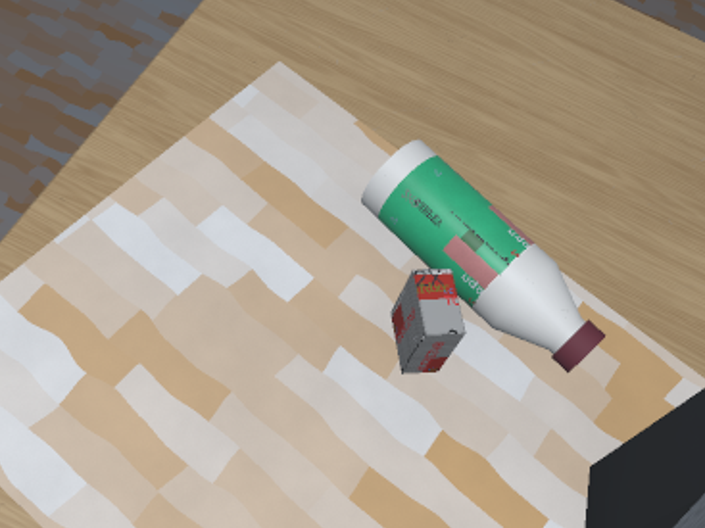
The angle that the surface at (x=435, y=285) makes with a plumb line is 90°.
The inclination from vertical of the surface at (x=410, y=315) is 0°.
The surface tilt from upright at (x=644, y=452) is 0°.
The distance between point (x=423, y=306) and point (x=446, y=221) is 6.1cm.
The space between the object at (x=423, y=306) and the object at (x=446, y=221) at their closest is 1.2cm.
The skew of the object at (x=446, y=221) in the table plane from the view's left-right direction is 45°.
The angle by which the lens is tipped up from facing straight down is 32°.
